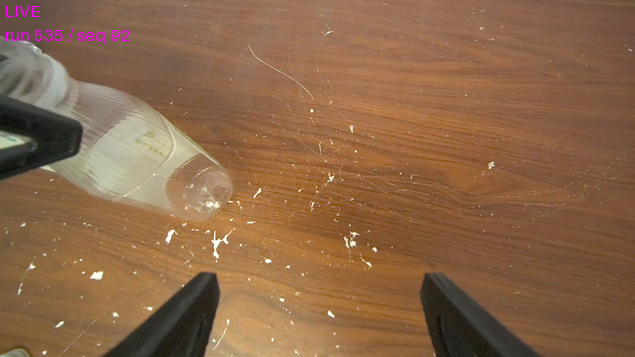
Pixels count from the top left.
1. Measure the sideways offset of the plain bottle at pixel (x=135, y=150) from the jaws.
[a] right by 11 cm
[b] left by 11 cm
b
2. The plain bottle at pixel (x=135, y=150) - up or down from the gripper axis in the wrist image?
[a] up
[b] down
a
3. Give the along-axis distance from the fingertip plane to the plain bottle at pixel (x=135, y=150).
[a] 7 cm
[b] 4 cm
a
